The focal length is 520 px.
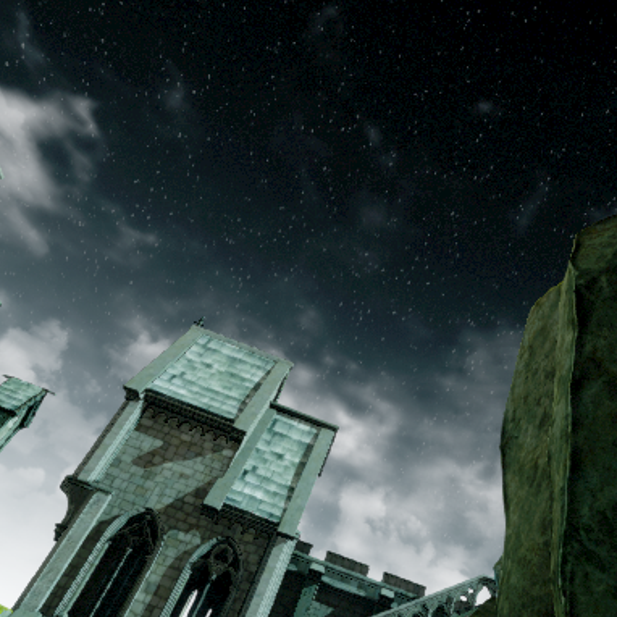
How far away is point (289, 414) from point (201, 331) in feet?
21.1

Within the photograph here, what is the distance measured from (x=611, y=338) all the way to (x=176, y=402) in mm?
21457

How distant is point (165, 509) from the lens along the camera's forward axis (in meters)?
20.6

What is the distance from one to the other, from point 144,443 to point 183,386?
9.73 ft

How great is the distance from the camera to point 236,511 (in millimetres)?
20391

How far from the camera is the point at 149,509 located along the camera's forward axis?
20436mm

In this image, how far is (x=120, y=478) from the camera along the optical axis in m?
21.2

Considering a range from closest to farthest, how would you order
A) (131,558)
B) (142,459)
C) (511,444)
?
(511,444)
(142,459)
(131,558)

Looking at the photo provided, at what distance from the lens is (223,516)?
20487 mm

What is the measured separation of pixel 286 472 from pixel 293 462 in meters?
0.72

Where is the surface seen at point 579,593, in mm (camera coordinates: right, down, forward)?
(1543, 1635, 2634)

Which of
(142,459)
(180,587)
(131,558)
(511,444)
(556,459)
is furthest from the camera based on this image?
(131,558)

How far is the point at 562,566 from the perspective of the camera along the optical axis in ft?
9.20

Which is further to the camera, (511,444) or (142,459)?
(142,459)

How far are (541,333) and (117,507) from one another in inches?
753

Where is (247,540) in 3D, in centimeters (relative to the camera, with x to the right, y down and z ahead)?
(-224, 911, 2008)

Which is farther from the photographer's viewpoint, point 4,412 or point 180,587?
point 180,587

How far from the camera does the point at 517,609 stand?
400 centimetres

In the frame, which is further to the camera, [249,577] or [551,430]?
[249,577]

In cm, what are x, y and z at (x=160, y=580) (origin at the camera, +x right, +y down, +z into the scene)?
(-520, 992, 1899)

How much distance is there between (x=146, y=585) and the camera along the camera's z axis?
61.9ft

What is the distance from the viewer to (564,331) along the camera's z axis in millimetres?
4139

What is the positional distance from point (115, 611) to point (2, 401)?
50.9 ft
